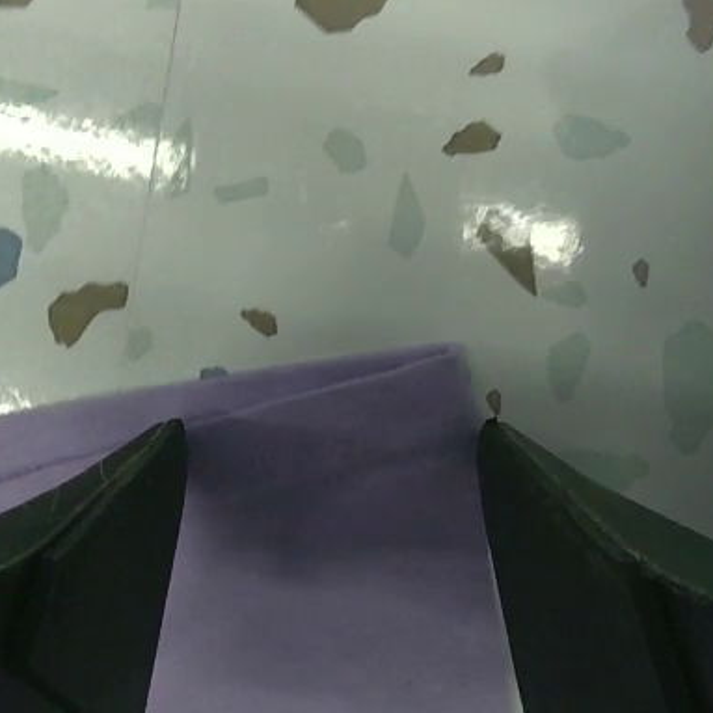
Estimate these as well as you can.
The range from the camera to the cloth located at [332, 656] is seventeen centimetres.
